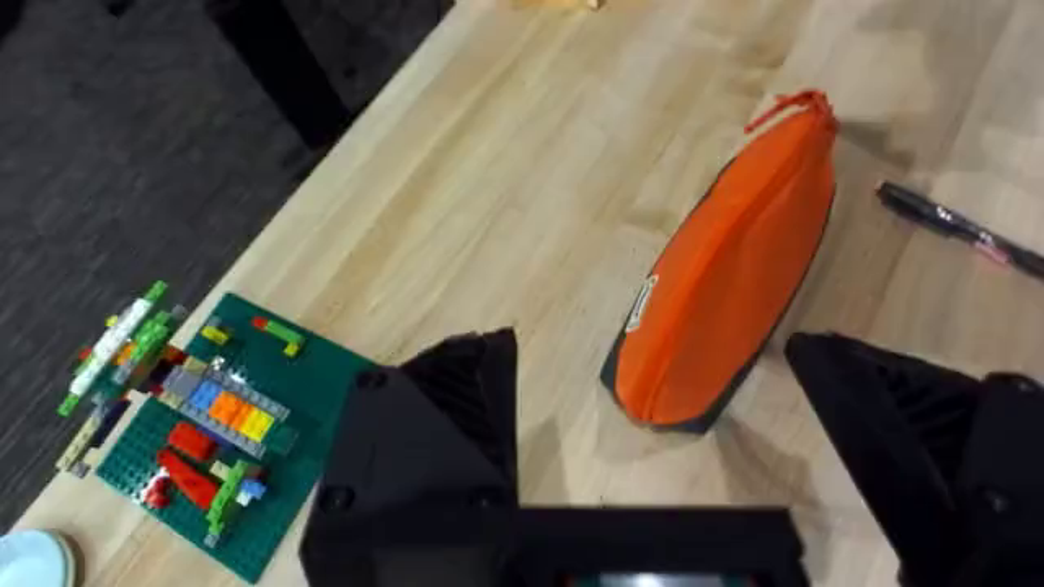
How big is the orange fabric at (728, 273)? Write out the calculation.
Physical span ≈ 22.3 cm
Edges: (634, 416), (833, 117)
Span in pixels = sqrt((833 - 634)^2 + (416 - 117)^2) = 359 px
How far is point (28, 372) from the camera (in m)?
1.606
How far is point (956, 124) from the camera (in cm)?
43.7
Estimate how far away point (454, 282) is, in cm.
45.4
